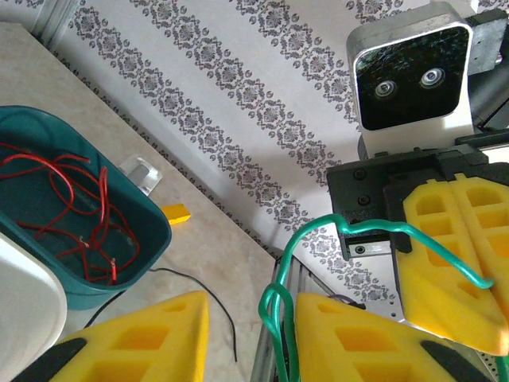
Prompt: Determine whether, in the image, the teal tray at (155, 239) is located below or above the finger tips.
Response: above

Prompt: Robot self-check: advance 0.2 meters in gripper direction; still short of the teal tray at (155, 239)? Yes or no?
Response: yes

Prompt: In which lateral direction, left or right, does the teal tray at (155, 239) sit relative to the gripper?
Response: left

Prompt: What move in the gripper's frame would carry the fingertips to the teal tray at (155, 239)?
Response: 0.126 meters to the left, 0.162 meters down, 0.271 meters forward

